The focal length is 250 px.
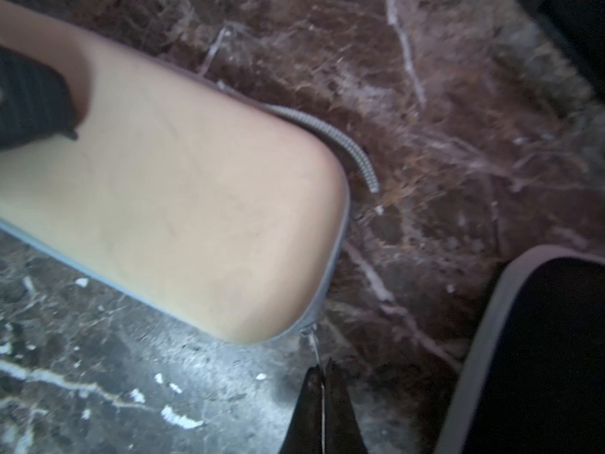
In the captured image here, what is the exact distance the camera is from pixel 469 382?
86mm

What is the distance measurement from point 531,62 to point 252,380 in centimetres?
19.3

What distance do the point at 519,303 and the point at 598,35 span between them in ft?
0.37

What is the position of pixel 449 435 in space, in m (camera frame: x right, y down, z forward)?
(0.052, 0.069, 0.085)

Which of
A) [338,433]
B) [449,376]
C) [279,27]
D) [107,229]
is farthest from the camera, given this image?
[279,27]

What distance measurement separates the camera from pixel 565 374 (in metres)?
0.07

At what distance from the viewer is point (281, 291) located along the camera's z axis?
0.242 ft

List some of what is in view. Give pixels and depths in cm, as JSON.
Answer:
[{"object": "black sleeve", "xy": [588, 353], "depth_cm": 6.8}]

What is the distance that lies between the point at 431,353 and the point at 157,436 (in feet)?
0.44

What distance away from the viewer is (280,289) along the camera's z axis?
7.4 centimetres

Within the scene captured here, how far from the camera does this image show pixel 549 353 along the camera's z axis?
0.235ft

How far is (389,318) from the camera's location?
11.4cm

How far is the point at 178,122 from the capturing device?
87mm

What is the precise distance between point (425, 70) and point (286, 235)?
0.11m

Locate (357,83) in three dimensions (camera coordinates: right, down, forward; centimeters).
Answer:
(2.7, -6.6, 12.5)

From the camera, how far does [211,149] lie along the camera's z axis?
0.08 m

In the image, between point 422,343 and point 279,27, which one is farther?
point 279,27

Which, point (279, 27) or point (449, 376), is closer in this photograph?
point (449, 376)
